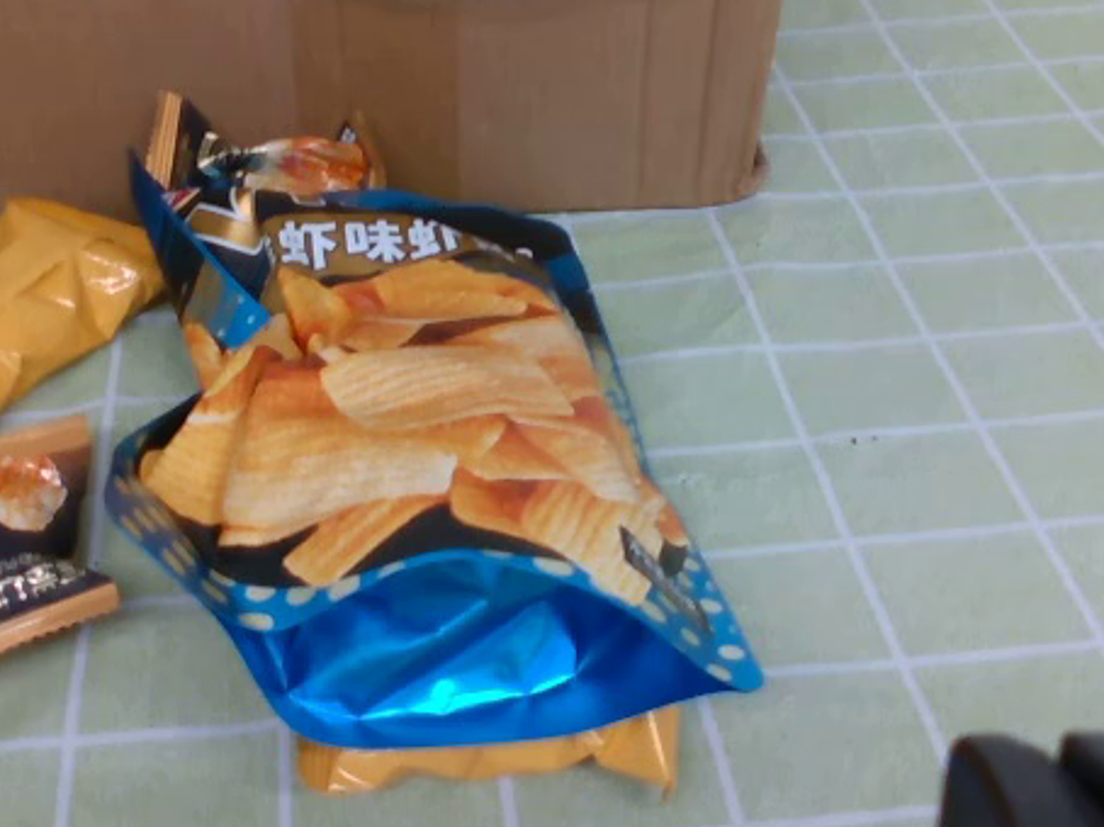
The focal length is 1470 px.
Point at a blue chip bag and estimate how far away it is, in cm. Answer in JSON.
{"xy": [402, 494], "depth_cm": 28.9}
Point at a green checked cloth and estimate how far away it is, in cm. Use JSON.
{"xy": [937, 373], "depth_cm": 43.2}
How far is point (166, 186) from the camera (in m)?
0.460
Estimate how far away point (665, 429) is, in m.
0.415
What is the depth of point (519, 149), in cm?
47.8
